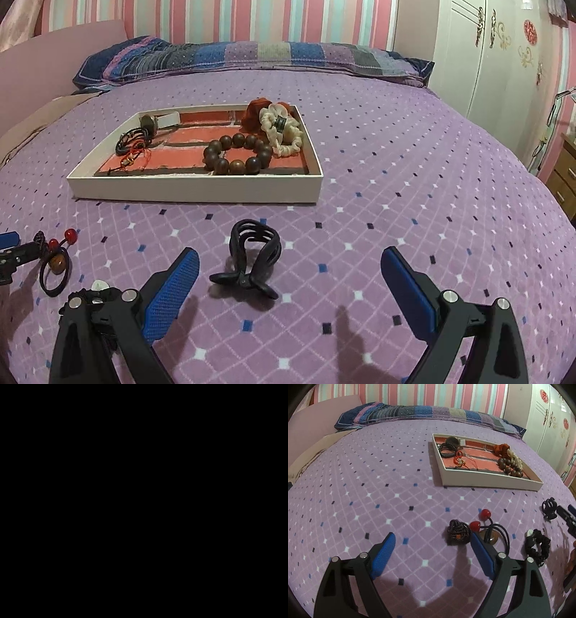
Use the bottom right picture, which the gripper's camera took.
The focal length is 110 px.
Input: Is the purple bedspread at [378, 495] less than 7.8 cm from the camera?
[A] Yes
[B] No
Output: [B] No
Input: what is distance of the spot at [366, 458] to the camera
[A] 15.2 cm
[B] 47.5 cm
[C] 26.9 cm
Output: [C] 26.9 cm
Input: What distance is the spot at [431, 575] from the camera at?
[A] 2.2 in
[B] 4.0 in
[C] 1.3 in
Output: [B] 4.0 in
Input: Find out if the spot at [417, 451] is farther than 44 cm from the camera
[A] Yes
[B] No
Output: [B] No
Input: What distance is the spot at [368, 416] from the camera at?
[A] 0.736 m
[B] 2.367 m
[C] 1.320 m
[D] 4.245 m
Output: [A] 0.736 m
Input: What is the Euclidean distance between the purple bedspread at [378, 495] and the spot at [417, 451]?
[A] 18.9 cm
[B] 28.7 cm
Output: [A] 18.9 cm
